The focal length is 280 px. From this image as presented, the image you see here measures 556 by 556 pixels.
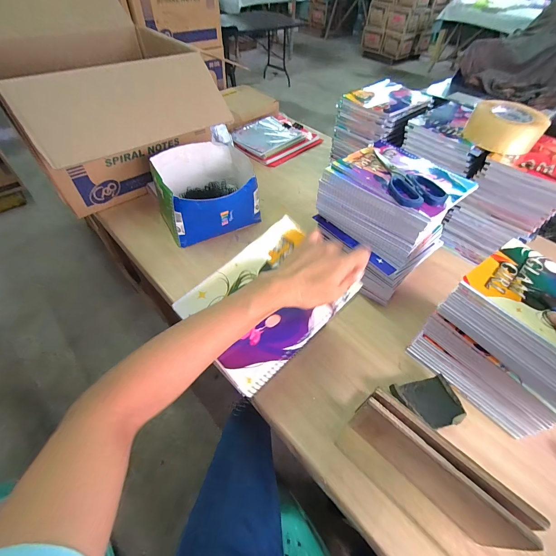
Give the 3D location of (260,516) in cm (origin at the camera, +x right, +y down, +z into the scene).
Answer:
(-3.2, 42.6, 49.8)

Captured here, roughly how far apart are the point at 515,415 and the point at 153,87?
97.4 cm

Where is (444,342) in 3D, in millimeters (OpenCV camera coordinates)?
(275, 107, 462)

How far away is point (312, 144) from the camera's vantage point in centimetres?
106.1

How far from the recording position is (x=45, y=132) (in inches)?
21.75

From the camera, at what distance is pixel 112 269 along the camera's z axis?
1719 millimetres

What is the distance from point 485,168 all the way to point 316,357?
1.673 feet

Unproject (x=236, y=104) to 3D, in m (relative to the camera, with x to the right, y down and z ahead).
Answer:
(-0.167, -0.697, 1.123)

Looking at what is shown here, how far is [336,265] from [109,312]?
187.0 cm

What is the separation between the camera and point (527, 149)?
573 millimetres

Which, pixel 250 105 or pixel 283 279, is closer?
pixel 283 279

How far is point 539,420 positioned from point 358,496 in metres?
0.28

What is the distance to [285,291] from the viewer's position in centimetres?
31.5

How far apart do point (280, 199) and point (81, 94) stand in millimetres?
505

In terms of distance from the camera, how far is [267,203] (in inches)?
31.73

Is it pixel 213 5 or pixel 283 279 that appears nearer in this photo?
pixel 283 279

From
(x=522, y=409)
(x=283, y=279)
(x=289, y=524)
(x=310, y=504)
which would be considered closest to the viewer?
(x=283, y=279)

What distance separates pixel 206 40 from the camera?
4.039 feet

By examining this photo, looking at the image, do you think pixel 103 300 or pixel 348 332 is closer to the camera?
pixel 348 332

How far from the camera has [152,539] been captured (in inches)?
40.73

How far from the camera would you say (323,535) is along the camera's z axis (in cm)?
91.0

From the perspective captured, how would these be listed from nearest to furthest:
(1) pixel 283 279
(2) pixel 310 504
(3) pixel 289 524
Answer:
1. (1) pixel 283 279
2. (3) pixel 289 524
3. (2) pixel 310 504

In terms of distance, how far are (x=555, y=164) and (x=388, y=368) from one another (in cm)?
51.7
